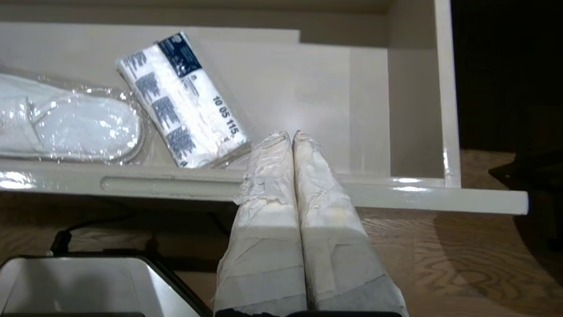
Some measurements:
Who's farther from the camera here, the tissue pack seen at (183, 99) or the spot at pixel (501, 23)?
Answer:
spot at pixel (501, 23)
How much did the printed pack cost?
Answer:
Can't tell from the photo
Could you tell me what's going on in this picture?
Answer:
A gripper with two fingers wrapped in whitish tape reaches over an open pale drawer that holds a printed plastic-wrapped pack and a white item in clear plastic.
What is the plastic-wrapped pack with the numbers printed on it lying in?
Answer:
An open drawer
